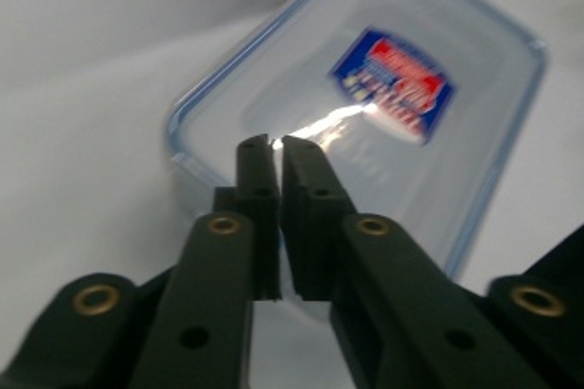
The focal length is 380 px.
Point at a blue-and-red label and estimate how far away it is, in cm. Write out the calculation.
Pixel: (396, 81)
Edge pixels: (352, 49), (437, 120)
Size in the image = sqrt((437 - 352)^2 + (120 - 49)^2) = 111 px
Physical size ≈ 4.9 cm
Depth = focal length * physical size / size in the image = 380 * 4.9 / 111 = 16.8 cm
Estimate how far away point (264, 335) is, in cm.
18.2
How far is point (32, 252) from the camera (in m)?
0.174
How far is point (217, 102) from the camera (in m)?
0.147
